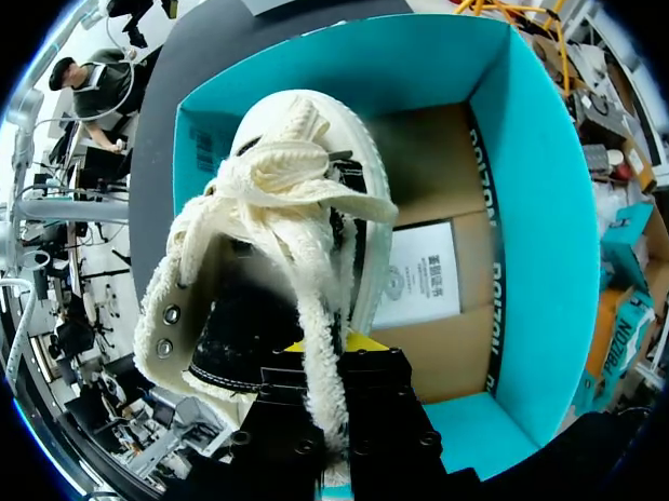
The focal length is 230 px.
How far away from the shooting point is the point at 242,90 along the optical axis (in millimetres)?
143

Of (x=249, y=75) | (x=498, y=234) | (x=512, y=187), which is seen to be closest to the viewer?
(x=249, y=75)

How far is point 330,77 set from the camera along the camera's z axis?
15.3 cm

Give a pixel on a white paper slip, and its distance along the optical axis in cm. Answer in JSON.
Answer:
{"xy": [419, 276], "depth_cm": 24.6}

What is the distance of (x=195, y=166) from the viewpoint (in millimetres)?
154

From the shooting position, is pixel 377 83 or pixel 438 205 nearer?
pixel 377 83

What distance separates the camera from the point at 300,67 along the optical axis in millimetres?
134

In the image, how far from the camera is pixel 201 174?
0.161 meters

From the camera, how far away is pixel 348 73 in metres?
0.152

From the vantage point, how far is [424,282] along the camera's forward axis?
0.245 m

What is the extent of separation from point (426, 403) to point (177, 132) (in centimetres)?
41.6

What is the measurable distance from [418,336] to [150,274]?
1.640ft

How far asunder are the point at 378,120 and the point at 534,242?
0.216 meters

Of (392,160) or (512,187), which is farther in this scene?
(392,160)

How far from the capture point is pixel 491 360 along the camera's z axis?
218 mm

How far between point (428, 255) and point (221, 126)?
0.850ft

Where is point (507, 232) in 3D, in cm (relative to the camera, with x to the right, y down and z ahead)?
(17.4, -1.7, 18.1)

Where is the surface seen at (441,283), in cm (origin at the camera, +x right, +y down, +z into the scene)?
(12.2, 3.8, 24.0)
